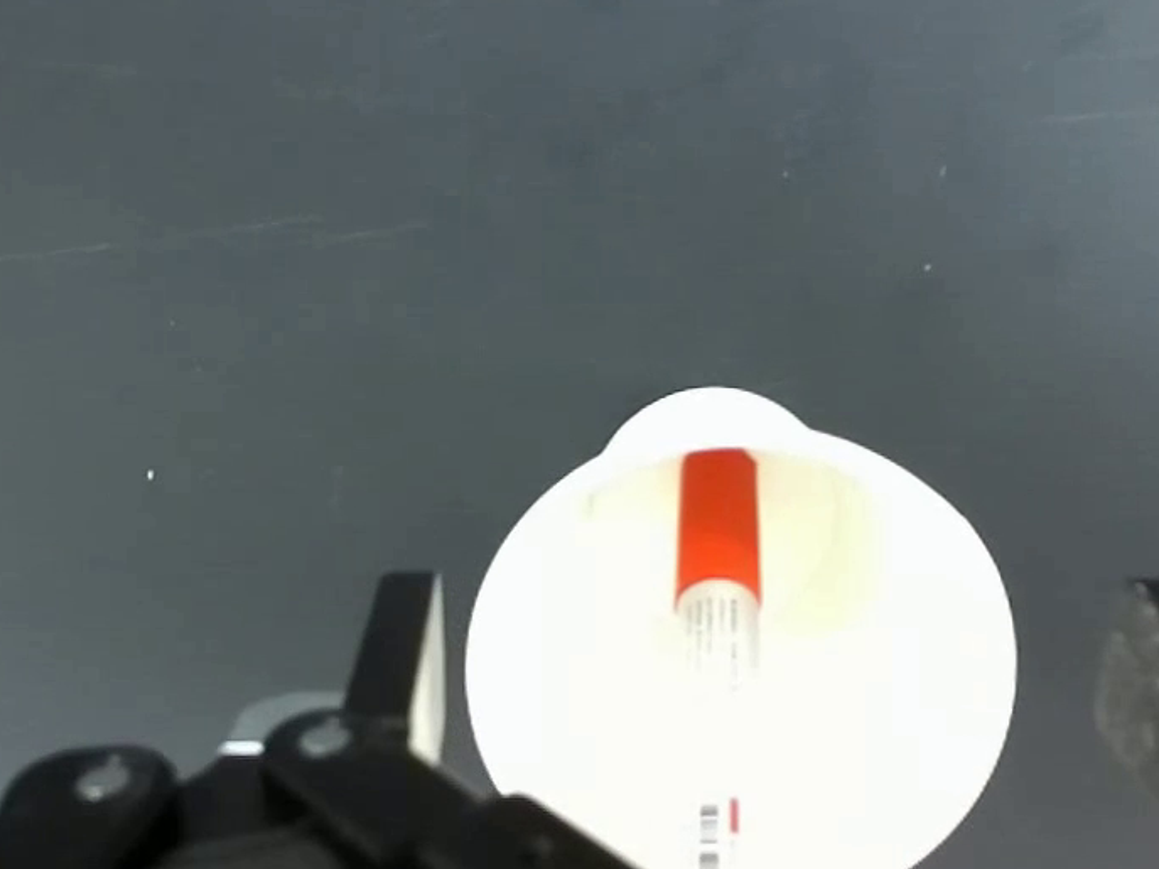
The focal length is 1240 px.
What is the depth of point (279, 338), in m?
0.309
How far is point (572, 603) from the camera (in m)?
0.241
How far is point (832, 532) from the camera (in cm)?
29.1
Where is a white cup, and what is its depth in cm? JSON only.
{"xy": [867, 729], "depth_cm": 23.9}
